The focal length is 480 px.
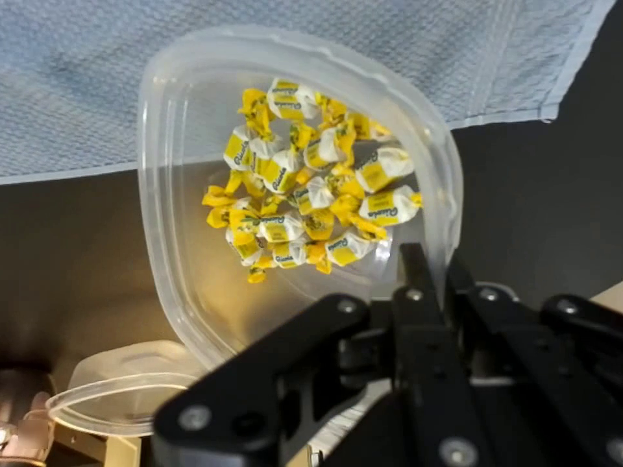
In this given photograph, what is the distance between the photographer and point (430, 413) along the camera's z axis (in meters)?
0.076

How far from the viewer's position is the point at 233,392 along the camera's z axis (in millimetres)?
93

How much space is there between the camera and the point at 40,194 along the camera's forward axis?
335mm

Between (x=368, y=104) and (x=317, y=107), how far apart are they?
33 mm

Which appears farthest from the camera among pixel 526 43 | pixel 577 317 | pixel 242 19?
pixel 526 43

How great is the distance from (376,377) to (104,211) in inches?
11.43

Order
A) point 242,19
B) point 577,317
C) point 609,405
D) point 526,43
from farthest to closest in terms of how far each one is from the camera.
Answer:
point 526,43, point 242,19, point 577,317, point 609,405

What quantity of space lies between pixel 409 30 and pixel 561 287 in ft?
1.380

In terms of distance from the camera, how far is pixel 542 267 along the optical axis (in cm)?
50.1

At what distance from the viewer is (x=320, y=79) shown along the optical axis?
158 mm

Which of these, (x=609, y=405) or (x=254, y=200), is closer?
(x=609, y=405)

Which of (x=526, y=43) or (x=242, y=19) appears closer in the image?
(x=242, y=19)

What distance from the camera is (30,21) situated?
23.0 cm

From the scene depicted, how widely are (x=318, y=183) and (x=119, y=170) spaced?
7.33 inches

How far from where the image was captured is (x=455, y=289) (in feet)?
0.441

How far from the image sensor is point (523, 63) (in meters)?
0.281

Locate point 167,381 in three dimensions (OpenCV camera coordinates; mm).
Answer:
(-149, 155, 508)

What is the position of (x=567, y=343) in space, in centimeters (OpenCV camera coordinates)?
(6.1, 2.6, 11.0)

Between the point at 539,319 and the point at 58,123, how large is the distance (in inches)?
10.75

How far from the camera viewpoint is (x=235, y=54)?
0.556ft

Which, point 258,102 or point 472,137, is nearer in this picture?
point 258,102

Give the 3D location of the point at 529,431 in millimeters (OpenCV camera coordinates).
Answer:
(39, 35, 82)

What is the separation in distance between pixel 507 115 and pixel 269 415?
11.44 inches
